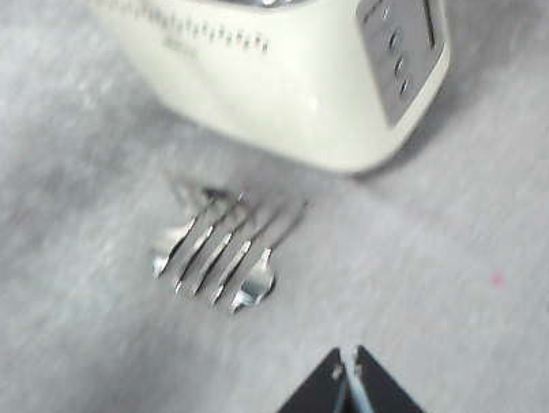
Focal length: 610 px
- Could you work out the distance between the rack at (218,248) and the spot at (459,87)? (in metres) Answer in a sentence.
- Taking depth into account, the rack at (218,248) and the spot at (459,87) are 0.228 meters apart.
- How far is the spot at (116,166) from the spot at (8,104)? (in metres) Answer in a sentence.
- The Euclidean distance from the spot at (116,166) to the spot at (8,104) measures 0.169 meters.
- How far does the camera sit from the spot at (116,166)? (in metres) Answer in a sentence.
- From where the picture was taken, the spot at (116,166) is about 0.562 meters away.
- From where this photo was taken, how far away is the rack at (218,248)? (in metres) Answer in a sentence.
- The distance between the lens and the rack at (218,248) is 0.478 meters.
- Camera-to-spot at (187,263) range? (in metres) Answer in a sentence.
- By my estimate, the spot at (187,263) is 0.479 meters from the camera.
